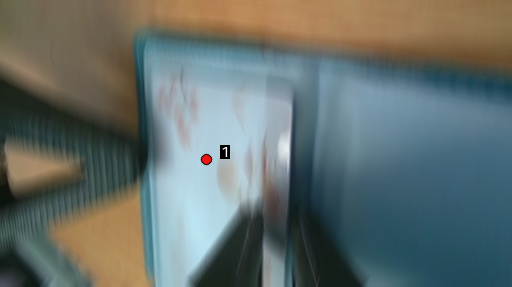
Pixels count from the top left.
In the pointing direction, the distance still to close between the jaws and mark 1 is 17 millimeters.
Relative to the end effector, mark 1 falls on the left.
